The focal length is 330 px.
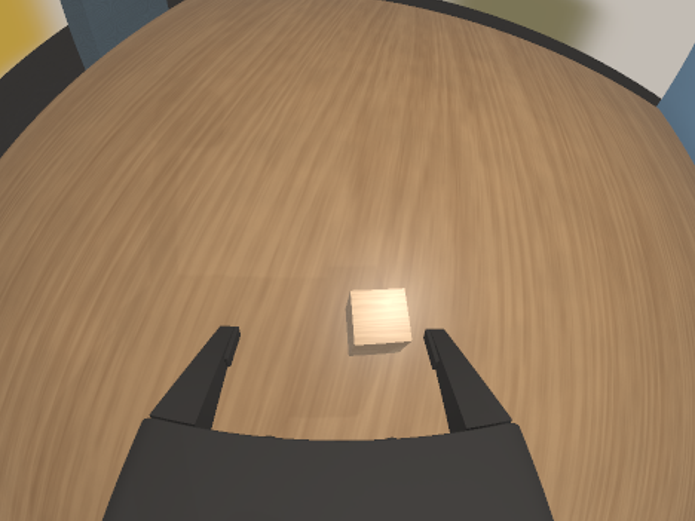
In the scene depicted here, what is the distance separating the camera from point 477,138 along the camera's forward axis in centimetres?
29.5

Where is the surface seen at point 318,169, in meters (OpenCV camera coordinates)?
(-0.023, -0.073, 0.255)

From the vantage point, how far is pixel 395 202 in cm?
24.6

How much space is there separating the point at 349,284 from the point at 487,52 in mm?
454

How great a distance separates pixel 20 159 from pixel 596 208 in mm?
657

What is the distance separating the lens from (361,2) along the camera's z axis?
471mm

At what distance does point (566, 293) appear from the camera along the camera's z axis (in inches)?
8.71

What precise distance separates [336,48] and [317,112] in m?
0.15

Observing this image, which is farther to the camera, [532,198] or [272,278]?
[532,198]

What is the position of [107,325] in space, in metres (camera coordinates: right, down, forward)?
(-0.161, 0.049, 0.177)

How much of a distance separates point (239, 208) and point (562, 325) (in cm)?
25.9

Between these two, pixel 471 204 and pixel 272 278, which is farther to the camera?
pixel 471 204

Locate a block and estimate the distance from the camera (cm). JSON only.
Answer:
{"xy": [377, 321], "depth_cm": 17.0}

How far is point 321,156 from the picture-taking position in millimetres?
262

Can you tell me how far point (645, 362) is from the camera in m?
0.19

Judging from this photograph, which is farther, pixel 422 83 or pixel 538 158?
pixel 422 83

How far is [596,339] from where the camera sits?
8.03 inches

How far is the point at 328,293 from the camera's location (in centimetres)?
20.7
